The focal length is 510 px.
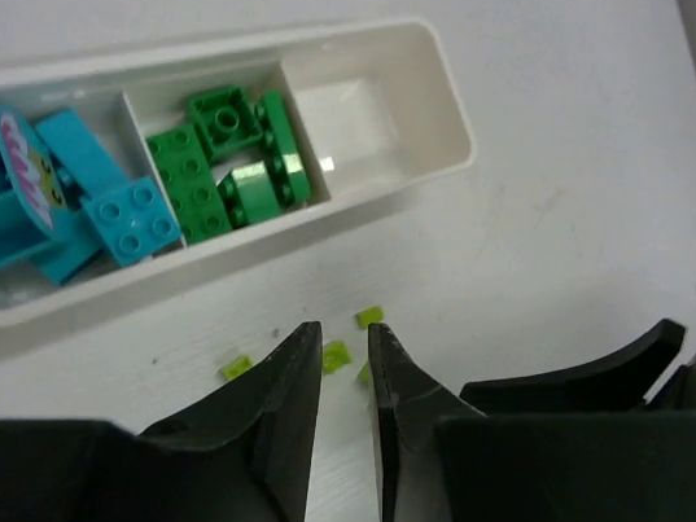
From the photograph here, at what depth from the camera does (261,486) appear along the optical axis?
7.5 centimetres

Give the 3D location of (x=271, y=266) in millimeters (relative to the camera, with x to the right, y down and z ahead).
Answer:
(-47, 3, 316)

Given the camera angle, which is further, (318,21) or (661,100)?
(661,100)

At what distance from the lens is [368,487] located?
1.067ft

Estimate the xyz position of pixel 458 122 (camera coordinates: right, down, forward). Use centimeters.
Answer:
(7.1, -8.8, 32.4)

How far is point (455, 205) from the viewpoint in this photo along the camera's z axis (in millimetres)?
386

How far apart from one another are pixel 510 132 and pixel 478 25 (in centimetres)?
9.3

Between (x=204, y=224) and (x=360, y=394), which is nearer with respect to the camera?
(x=204, y=224)

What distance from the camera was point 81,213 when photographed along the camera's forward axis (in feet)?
0.776

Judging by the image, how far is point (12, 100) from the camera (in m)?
0.221

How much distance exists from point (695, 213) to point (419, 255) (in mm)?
370

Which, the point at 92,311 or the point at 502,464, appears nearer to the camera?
the point at 502,464

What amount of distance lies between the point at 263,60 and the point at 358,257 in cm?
13.5

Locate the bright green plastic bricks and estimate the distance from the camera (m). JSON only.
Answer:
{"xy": [220, 161], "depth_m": 0.304}

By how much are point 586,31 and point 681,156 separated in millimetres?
176

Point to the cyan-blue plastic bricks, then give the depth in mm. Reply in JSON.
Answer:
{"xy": [112, 215], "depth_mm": 227}

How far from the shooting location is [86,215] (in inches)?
8.96

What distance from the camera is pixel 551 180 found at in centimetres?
43.6

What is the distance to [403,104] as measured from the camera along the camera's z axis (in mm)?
358
